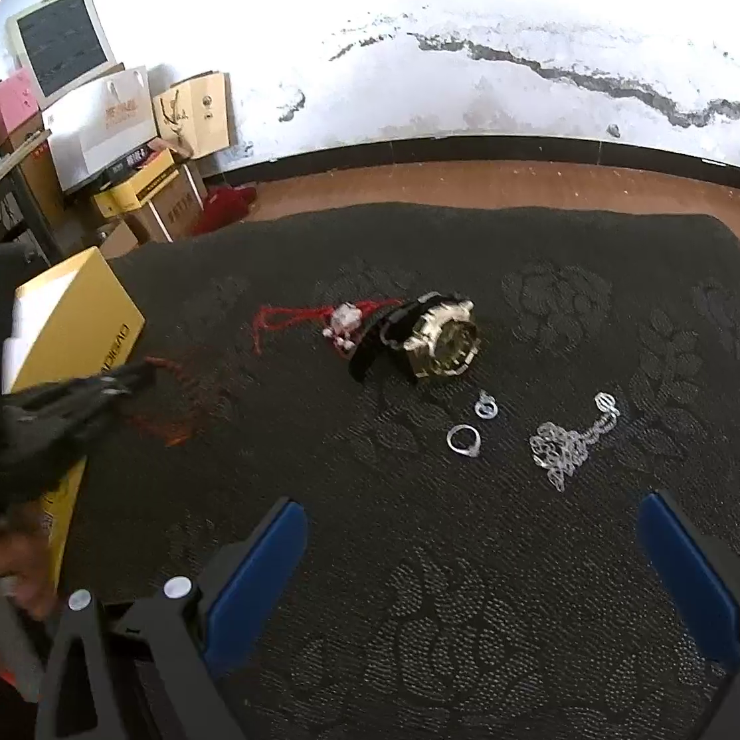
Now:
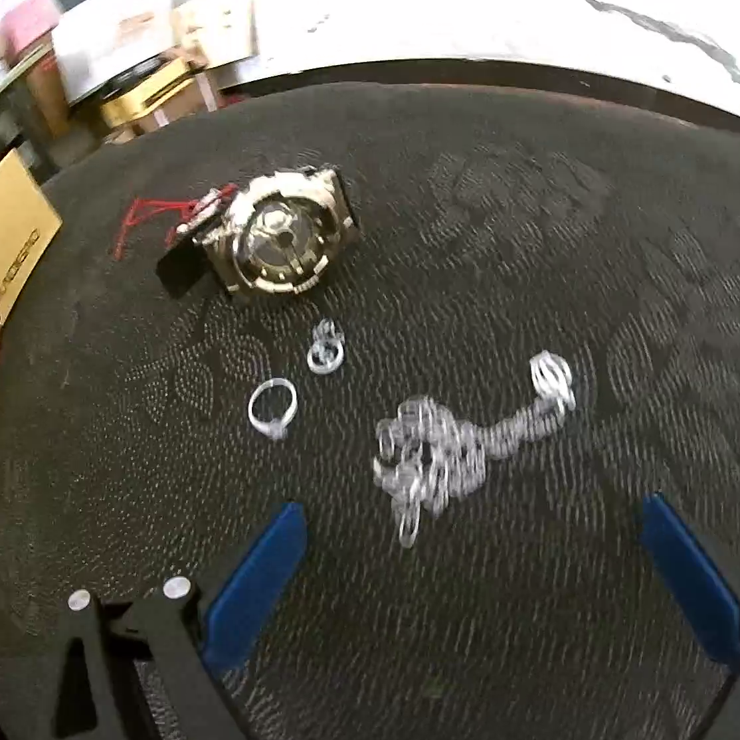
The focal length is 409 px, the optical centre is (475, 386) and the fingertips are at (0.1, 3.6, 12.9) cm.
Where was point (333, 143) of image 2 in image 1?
[425, 267]
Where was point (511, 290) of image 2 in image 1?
[574, 362]
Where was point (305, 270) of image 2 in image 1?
[459, 362]
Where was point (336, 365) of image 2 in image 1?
[495, 413]
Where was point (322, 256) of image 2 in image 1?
[469, 352]
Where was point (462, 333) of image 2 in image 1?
[557, 389]
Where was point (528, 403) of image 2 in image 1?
[598, 417]
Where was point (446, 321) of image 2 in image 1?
[546, 384]
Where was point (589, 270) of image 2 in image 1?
[611, 345]
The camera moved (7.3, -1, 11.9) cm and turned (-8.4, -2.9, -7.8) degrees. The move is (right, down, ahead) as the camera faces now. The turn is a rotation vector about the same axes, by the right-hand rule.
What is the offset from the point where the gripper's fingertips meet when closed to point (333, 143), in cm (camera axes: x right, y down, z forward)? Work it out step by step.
In image 1: (425, 267)
Lens distortion: too large to triangulate
Estimated depth ≈ 20.3 cm
Right of the camera ≈ -8.5 cm
Down from the camera ≈ -14.6 cm
From the fingertips = (right, down, depth) - fingertips = (-8.5, -14.6, 20.3) - (0.1, 3.6, 12.9) = (-8.6, -18.2, 7.4) cm
Would the fingertips close on that exact spot? no
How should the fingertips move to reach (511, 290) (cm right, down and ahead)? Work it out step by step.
In image 1: (574, 362)
Lens distortion: small
Without the rotation = (574, 362) rotated by (8.4, 2.9, 7.8) degrees = (605, 316)
Disparity in x = 605 - 511 = 94 px
Pixels from centre = 605 - 475 = 130 px
Depth = (focal length · move right - pixels from centre · move ahead) / disparity = (409 · 7.3 - 130 · 11.9) / 94 = (2985.7 - 1547) / 94 = 1438.7 / 94 = 15.3 cm
Right of the camera = (x - centre x) · depth / focal length = (511 - 475) · 15.3 / 409 = 1.3 cm
Down from the camera = (y - centre y) · depth / focal length = (290 - 386) · 15.3 / 409 = -3.6 cm
From the fingertips = (right, down, depth) - fingertips = (1.3, -3.6, 15.3) - (0.1, 3.6, 12.9) = (1.2, -7.2, 2.4) cm
Would the fingertips close on that exact spot? no
